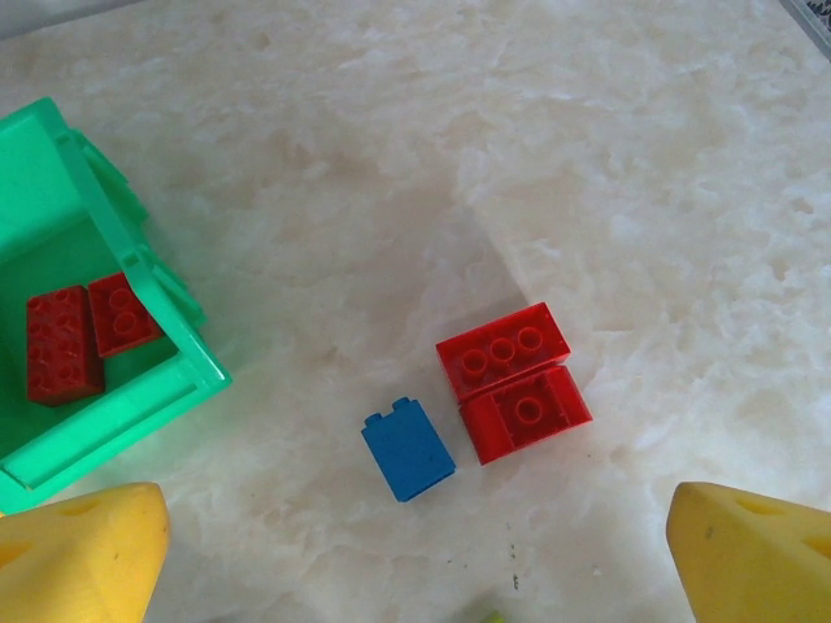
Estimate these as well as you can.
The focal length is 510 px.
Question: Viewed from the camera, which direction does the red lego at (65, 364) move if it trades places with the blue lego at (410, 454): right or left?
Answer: right

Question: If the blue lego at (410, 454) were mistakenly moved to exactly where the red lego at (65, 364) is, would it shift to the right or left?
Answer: left

